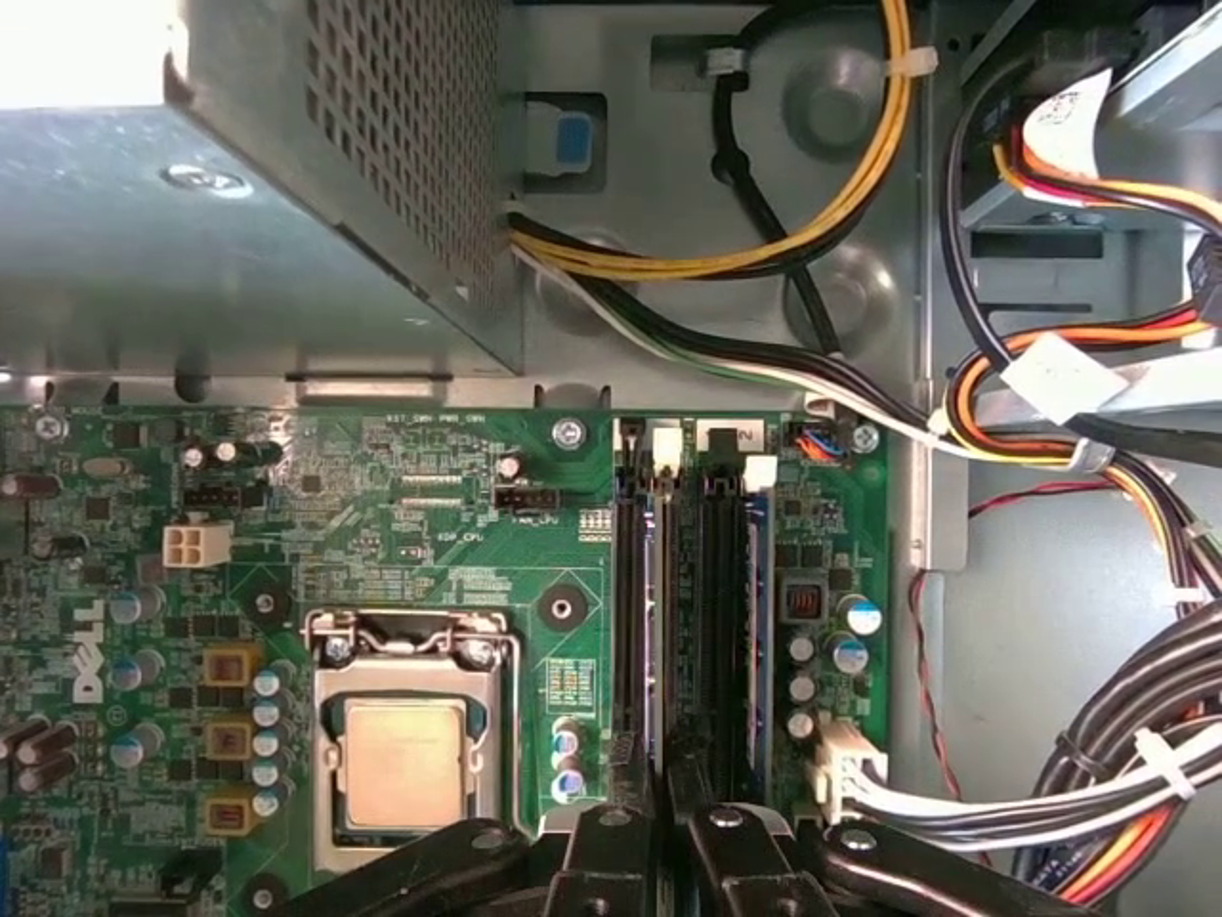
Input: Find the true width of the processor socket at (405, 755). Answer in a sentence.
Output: To grasp the processor socket at (405, 755), the gripper must open about 3.1 cm.
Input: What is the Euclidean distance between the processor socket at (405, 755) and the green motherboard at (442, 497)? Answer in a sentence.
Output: Taking depth into account, the processor socket at (405, 755) and the green motherboard at (442, 497) are 6.3 cm apart.
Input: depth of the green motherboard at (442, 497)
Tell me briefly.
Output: The green motherboard at (442, 497) sits 18.9 cm from the camera.
